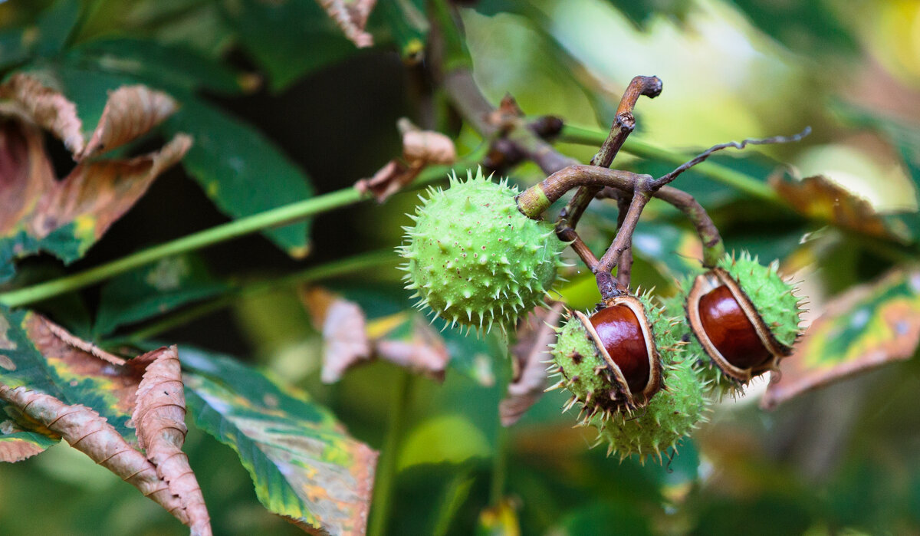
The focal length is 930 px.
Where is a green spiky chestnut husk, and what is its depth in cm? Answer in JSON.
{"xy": [478, 254], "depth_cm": 29.1}
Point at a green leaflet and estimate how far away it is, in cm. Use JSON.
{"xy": [241, 169], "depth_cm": 41.9}
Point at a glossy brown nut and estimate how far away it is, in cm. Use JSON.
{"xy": [624, 343], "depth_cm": 27.2}
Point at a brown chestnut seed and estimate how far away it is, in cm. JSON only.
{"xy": [731, 327], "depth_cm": 30.9}
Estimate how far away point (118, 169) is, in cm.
36.8
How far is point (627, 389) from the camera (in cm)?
27.5
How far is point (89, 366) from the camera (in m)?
0.313
